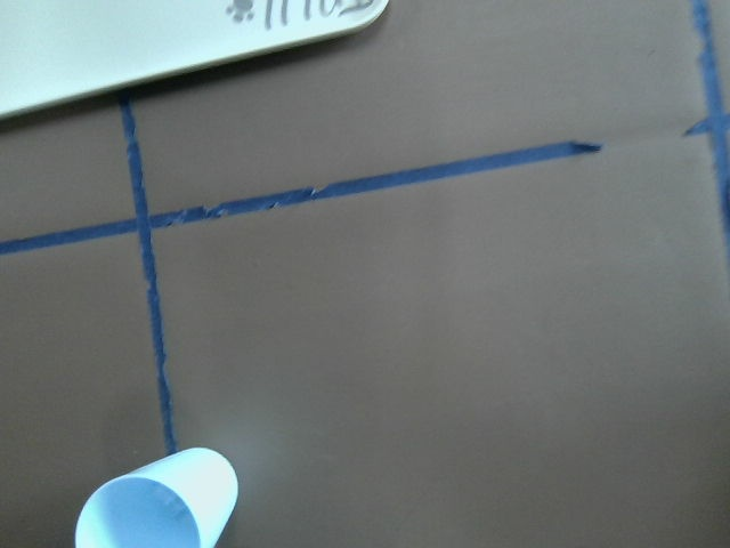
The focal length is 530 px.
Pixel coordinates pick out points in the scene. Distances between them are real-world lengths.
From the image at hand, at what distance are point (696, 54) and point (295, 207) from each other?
0.927 feet

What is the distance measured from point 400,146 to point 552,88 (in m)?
0.107

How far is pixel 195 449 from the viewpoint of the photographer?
0.374m

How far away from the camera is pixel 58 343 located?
390mm

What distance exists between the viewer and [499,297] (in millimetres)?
355

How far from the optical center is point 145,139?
38.3cm

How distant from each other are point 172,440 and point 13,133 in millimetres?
259

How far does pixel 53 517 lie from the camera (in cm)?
39.0

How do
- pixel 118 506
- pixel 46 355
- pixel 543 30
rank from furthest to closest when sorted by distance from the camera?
pixel 46 355, pixel 543 30, pixel 118 506

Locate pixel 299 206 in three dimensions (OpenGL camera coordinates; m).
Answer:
(-0.047, 0.047, -0.370)

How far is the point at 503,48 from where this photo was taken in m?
0.355

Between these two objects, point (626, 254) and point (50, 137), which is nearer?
point (626, 254)

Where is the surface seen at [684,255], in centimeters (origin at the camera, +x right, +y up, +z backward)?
(20.7, 1.1, -34.2)

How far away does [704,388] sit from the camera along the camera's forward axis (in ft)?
1.116

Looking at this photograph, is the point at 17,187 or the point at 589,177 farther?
the point at 17,187

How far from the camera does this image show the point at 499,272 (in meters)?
0.355

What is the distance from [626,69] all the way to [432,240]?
0.554 ft

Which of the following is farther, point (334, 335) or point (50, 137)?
point (50, 137)

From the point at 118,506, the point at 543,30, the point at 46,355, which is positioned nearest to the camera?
the point at 118,506

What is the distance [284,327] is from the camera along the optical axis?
0.371 meters

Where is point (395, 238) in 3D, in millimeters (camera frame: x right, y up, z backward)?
(20, 24, -363)

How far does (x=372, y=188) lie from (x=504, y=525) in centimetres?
24.5

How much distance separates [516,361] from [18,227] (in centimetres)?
37.5
